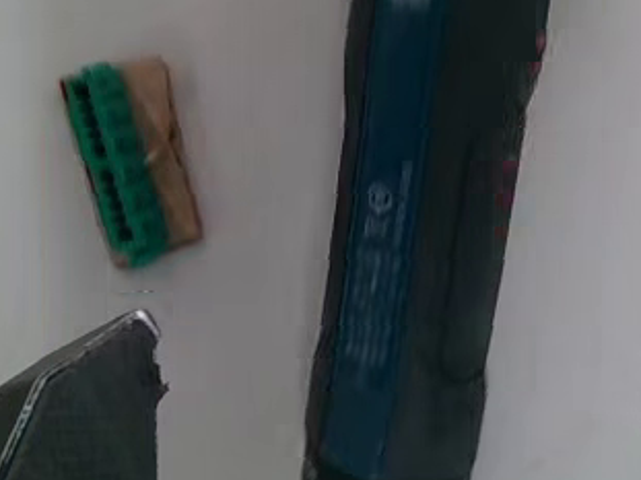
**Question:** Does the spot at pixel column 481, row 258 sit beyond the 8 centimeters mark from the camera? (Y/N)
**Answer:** Y

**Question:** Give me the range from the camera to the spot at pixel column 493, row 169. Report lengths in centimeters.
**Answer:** 13.6

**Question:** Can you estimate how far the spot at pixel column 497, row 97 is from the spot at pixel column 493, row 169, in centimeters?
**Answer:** 1.2

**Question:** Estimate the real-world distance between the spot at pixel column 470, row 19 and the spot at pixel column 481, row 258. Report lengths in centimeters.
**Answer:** 4.0

